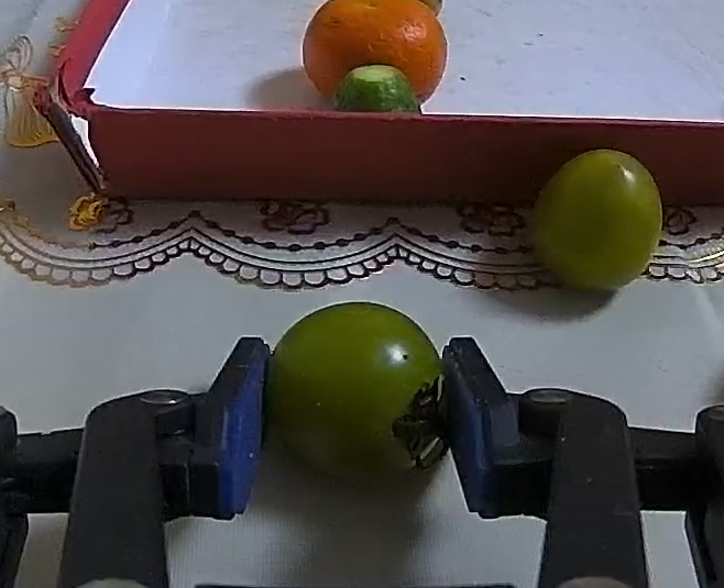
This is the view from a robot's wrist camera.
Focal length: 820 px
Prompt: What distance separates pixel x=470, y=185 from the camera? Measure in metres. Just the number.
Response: 0.213

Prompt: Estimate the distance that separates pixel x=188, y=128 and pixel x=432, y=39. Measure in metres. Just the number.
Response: 0.091

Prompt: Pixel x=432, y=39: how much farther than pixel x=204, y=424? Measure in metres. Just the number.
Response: 0.137

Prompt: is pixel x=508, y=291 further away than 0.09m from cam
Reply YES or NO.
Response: YES

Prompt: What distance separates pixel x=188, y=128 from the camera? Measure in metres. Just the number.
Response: 0.193

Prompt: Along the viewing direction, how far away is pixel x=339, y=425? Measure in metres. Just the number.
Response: 0.138

